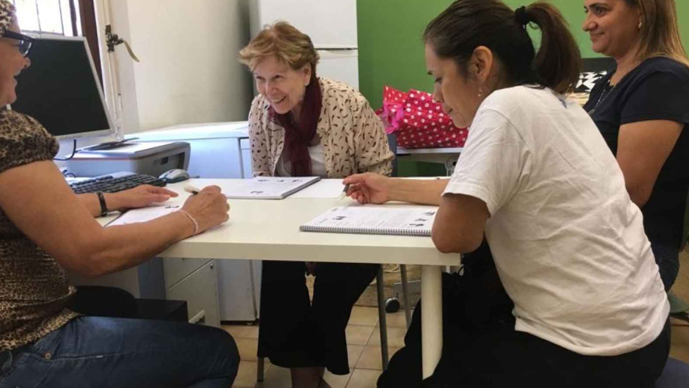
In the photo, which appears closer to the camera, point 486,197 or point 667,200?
point 486,197

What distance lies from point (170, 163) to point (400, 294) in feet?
4.15

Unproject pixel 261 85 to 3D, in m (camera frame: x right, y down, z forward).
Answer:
(-0.26, -0.33, 1.86)

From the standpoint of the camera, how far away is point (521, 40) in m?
1.04

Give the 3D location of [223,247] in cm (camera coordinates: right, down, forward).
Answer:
(-21, 10, 107)

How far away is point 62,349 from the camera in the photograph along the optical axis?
3.29 feet

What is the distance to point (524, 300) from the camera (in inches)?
37.6

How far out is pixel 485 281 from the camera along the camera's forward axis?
1.16 metres

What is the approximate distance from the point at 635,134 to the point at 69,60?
1559 millimetres

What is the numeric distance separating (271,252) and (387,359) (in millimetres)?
1094

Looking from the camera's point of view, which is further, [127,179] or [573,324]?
[127,179]

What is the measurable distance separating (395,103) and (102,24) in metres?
1.36

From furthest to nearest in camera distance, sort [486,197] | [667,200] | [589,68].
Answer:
[589,68] > [667,200] > [486,197]

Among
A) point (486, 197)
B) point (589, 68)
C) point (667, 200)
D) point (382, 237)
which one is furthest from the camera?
point (589, 68)

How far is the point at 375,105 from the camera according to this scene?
377cm

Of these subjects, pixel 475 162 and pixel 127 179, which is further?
pixel 127 179

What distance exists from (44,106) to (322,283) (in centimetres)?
91

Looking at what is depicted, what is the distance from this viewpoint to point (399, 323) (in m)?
2.54

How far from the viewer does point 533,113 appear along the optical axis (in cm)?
90

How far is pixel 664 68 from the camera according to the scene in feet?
4.57

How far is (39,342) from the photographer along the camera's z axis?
996 millimetres

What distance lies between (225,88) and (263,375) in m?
1.76

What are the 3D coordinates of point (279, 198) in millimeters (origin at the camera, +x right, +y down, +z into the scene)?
(-156, 12, 1451)
